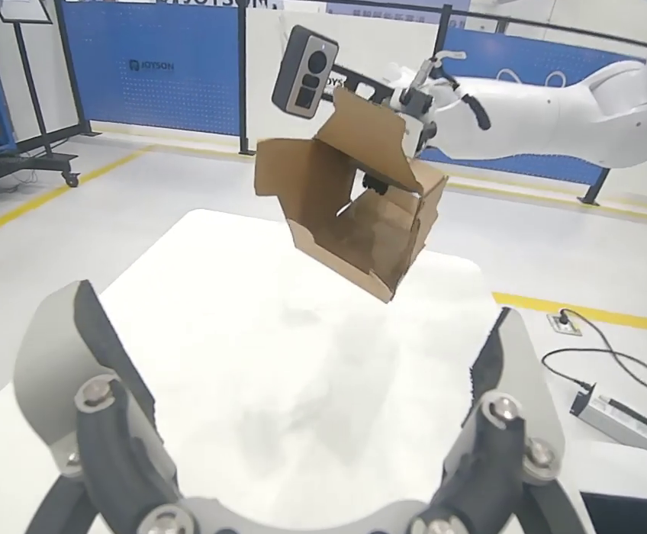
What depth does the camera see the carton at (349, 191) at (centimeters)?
31.9cm or so.
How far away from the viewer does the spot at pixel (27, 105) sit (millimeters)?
Somewhere near 2611mm.
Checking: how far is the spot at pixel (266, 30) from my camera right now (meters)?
Roughly 2.748m from the viewpoint.
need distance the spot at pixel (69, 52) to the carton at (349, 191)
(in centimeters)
My estimate is 381.1cm.
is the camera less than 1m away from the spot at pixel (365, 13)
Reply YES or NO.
NO
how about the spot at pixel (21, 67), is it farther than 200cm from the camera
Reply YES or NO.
YES
